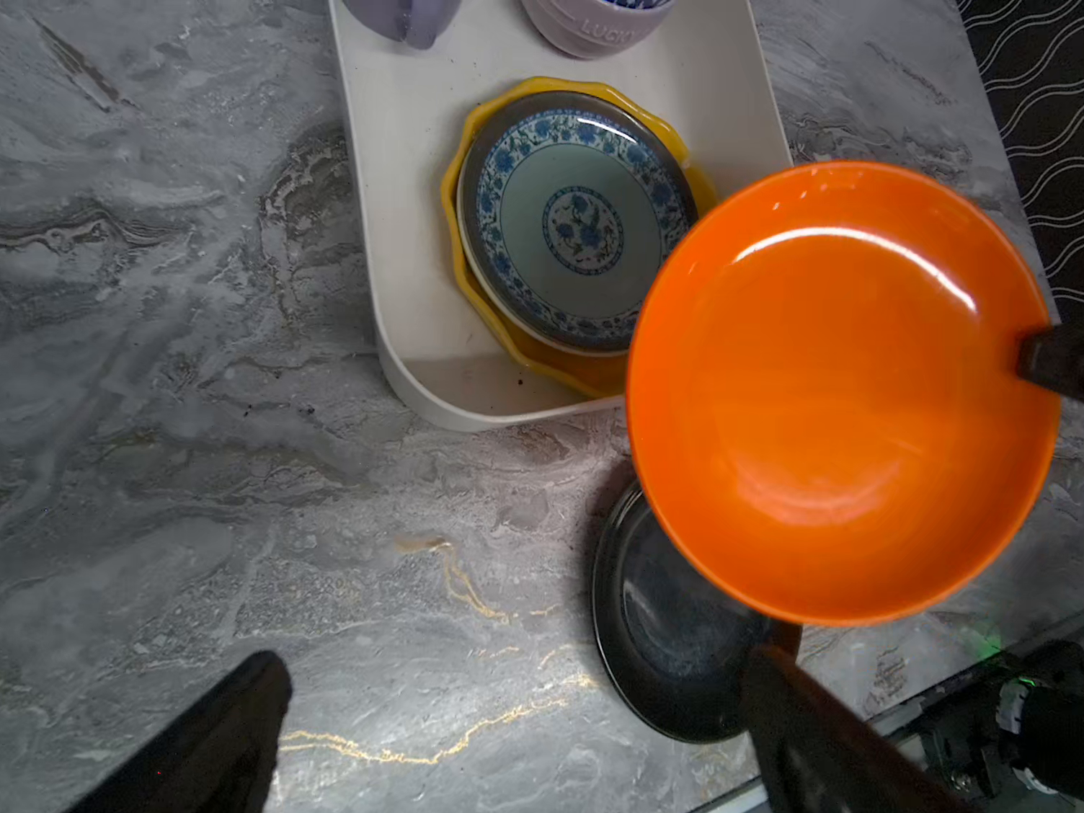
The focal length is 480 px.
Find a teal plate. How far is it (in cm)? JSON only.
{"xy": [575, 200], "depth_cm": 30.5}
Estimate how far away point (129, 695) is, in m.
0.20
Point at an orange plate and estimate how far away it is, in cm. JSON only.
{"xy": [844, 437], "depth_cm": 19.0}
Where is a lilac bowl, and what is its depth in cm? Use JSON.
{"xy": [589, 28], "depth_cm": 29.6}
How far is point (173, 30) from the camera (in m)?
0.26
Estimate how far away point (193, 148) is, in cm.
25.5
